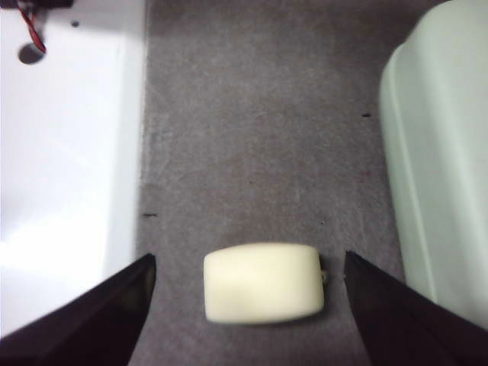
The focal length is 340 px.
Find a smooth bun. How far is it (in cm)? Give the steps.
Pixel: (263, 283)
Opposite edges: (203, 283), (323, 283)
Apparent span = 323 - 203 = 120 px
True span ≈ 6.1 cm
Distance from the camera = focal length × true span / apparent span = 340 × 6.1 / 120 = 17.3 cm
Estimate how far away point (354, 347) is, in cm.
18.9
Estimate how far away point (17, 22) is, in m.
0.258
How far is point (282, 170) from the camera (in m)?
0.221
